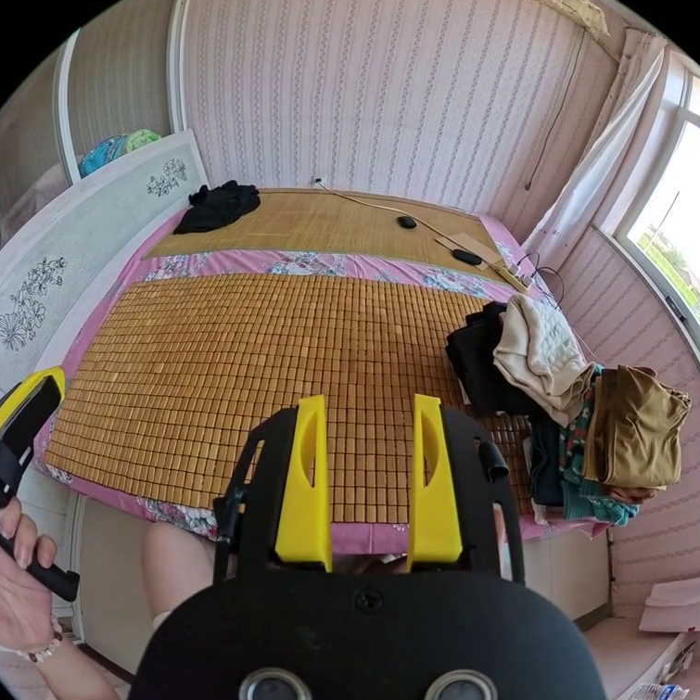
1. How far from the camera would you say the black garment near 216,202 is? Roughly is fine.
The camera is 145 centimetres from the black garment near 216,202.
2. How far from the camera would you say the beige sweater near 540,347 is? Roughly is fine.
The camera is 57 centimetres from the beige sweater near 540,347.
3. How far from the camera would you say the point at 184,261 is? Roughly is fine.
The camera is 116 centimetres from the point at 184,261.
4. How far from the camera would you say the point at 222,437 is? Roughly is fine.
The camera is 64 centimetres from the point at 222,437.
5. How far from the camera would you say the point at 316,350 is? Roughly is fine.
The camera is 84 centimetres from the point at 316,350.
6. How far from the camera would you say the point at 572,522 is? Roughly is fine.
The camera is 51 centimetres from the point at 572,522.
